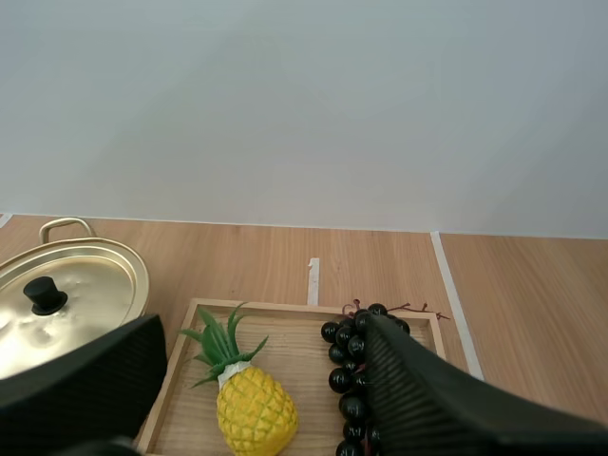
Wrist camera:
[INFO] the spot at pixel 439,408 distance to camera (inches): 2.6
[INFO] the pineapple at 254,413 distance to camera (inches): 10.7
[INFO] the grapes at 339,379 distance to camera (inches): 12.5
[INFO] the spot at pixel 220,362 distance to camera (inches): 12.4
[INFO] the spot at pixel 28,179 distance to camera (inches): 19.3
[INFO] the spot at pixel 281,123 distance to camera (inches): 16.3
